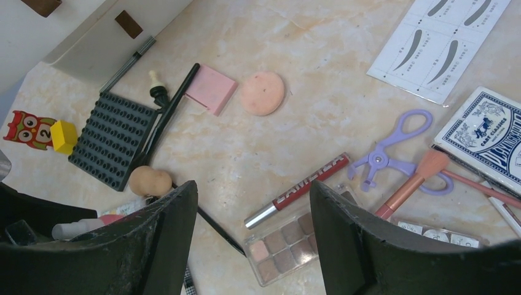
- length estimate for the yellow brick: 5.4 cm
